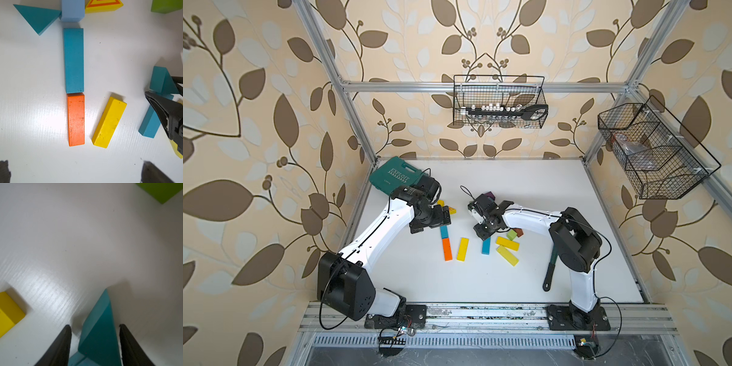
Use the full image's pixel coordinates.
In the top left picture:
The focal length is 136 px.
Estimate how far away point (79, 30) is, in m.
0.19
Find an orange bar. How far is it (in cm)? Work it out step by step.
Position in the image: (76, 119)
Opposite edges: (75, 93), (77, 145)
Size in the image = sqrt((77 - 75)^2 + (145 - 93)^2) = 52 px
Actual size: about 9.1 cm
Depth = focal length * actual size / size in the image = 136 * 9.1 / 52 = 23.8 cm
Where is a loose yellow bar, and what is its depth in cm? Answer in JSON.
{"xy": [109, 122], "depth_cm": 24.7}
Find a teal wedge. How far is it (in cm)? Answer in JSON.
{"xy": [37, 17], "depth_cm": 16.7}
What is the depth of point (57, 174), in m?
0.27
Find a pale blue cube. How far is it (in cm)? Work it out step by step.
Position in the image: (72, 4)
Opposite edges: (61, 5), (84, 6)
Size in the image = sqrt((84 - 61)^2 + (6 - 5)^2) = 23 px
Actual size: about 3.0 cm
Depth = focal length * actual size / size in the image = 136 * 3.0 / 23 = 17.7 cm
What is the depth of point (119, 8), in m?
0.21
